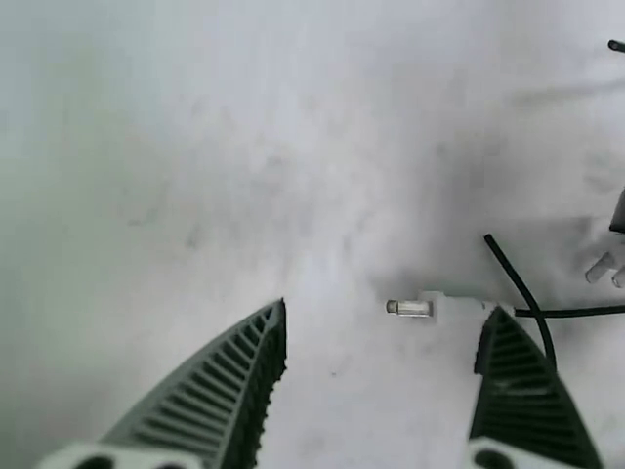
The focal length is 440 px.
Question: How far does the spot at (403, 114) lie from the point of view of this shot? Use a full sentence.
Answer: Seen from the camera, the spot at (403, 114) lies at a depth of 203 mm.

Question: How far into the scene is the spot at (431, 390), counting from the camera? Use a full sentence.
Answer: From the lens, the spot at (431, 390) is about 189 mm away.

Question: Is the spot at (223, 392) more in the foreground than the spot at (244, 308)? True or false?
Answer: True

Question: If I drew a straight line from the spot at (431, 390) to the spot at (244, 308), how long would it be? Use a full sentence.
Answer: The estimated distance from the spot at (244, 308) to the spot at (431, 390) is 88 mm.

